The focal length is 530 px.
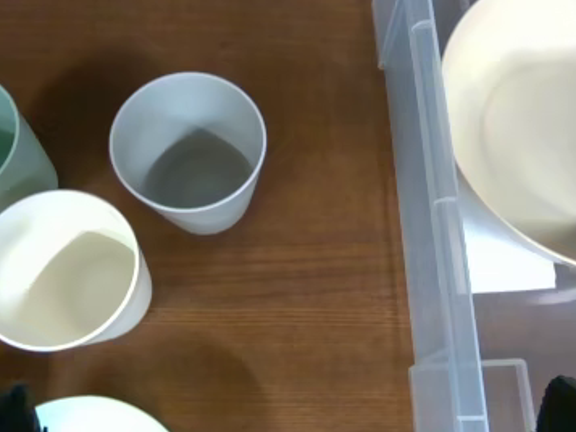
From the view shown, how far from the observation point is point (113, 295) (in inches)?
12.53

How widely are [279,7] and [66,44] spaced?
15.5 cm

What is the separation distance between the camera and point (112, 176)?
345 mm

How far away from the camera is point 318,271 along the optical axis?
332 mm

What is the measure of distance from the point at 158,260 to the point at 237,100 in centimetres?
11.8

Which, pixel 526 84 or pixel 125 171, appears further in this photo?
pixel 526 84

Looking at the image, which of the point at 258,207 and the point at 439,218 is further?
the point at 258,207

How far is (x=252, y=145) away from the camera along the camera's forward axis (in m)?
0.30

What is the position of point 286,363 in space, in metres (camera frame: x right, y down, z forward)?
(-0.001, 0.089, 0.314)

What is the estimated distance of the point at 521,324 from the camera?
32.4cm

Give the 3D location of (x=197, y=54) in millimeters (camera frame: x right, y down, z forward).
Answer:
(-64, -115, 375)

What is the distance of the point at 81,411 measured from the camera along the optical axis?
26.2 centimetres

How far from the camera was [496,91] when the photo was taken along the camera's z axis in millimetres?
353

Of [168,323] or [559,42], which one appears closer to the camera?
[168,323]

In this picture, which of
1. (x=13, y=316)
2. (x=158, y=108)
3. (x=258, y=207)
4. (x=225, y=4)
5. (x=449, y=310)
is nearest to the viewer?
(x=449, y=310)

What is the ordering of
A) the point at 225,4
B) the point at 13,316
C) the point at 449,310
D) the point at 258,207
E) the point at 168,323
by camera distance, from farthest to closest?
the point at 225,4, the point at 258,207, the point at 168,323, the point at 13,316, the point at 449,310

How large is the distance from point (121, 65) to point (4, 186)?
0.470 feet

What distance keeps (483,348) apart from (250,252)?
156 millimetres

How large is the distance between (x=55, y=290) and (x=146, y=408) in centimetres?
8.7

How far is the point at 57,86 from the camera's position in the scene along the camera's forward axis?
1.193 feet

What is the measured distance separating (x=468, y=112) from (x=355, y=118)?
0.07m

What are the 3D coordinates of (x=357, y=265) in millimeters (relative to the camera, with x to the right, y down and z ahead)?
(44, 32, 334)

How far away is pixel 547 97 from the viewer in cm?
35.0
